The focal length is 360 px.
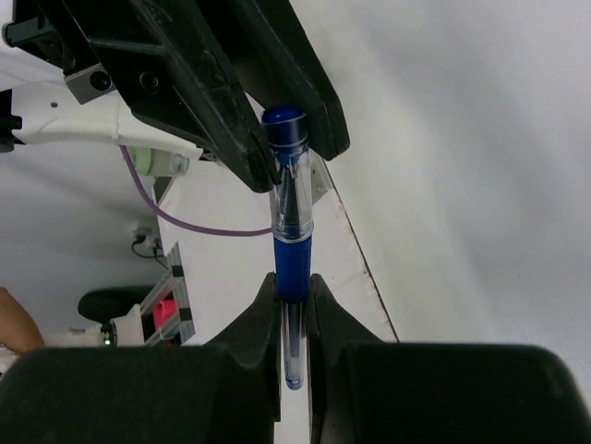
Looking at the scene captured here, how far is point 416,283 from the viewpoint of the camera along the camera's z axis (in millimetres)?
405

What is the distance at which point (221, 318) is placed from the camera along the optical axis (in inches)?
28.90

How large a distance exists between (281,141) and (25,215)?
1342 mm

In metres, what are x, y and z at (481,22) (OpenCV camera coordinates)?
(0.180, -0.204, 0.360)

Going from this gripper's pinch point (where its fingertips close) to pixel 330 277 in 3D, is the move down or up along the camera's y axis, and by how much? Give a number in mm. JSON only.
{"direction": "down", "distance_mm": 49}

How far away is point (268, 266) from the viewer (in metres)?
0.616

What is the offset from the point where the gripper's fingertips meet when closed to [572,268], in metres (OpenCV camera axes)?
(0.225, 0.013, 0.147)

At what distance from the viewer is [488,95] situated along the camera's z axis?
35.3 cm

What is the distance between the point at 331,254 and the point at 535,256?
249 millimetres

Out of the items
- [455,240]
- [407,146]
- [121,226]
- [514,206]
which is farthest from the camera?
[121,226]

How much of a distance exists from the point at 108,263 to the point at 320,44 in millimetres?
1369

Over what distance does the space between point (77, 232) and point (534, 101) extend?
1.382 metres

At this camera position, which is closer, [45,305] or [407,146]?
[407,146]

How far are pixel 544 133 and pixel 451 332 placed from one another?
0.207 meters

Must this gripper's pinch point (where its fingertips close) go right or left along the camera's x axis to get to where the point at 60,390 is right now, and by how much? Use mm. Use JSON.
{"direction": "left", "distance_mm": 18}

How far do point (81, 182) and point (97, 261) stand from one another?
1.795ft

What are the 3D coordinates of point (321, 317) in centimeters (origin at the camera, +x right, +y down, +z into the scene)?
(0.5, 2.4, 9.5)

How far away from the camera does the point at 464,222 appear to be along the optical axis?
1.202 ft

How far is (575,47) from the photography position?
0.300 m

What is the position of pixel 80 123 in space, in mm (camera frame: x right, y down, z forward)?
(-241, -112, 391)

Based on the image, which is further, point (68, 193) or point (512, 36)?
point (68, 193)

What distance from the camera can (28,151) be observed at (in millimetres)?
903

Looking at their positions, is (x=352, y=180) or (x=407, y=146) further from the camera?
(x=352, y=180)

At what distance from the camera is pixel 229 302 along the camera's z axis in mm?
710

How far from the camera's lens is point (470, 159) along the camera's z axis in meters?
0.364

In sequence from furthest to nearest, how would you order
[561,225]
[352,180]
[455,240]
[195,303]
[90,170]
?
1. [90,170]
2. [195,303]
3. [352,180]
4. [455,240]
5. [561,225]

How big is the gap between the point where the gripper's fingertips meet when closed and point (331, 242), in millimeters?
358
